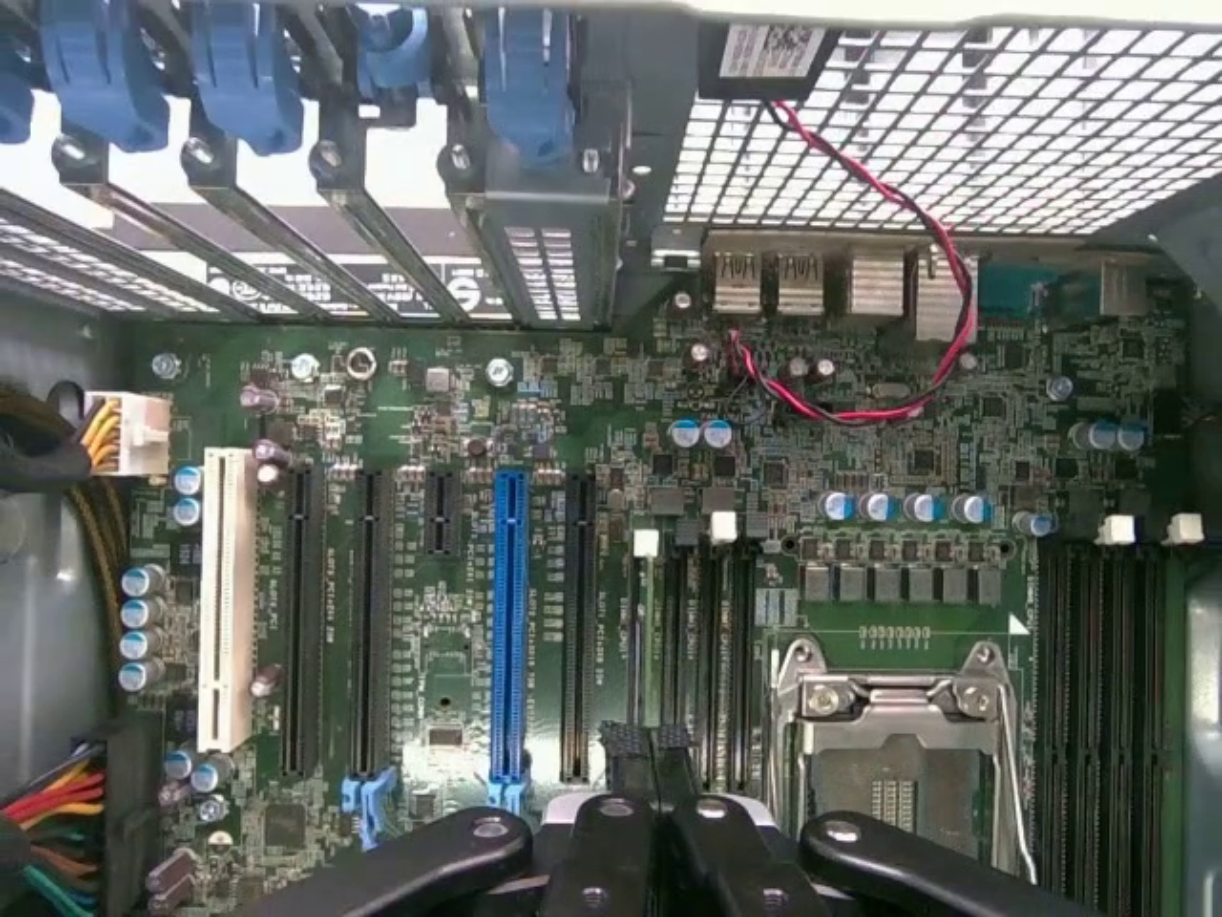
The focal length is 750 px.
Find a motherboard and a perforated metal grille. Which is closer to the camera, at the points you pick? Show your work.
Motherboard: at (527, 539), depth ≈ 22.5 cm
Perforated metal grille: at (1051, 132), depth ≈ 13.6 cm
Depths: 13.6 < 22.5
Closer: perforated metal grille
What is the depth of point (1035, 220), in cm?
18.3
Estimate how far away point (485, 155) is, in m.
0.117
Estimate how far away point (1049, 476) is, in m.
0.228
